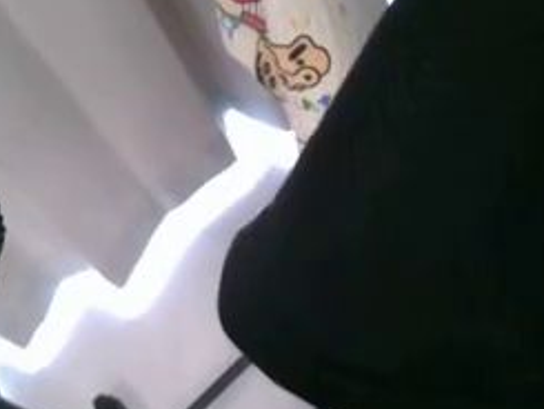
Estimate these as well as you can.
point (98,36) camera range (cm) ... 104.2
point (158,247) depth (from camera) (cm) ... 122.4
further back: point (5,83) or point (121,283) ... point (121,283)
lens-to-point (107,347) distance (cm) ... 115.2
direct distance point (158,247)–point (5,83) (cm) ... 38.6
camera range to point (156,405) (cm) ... 109.3
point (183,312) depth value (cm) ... 116.0
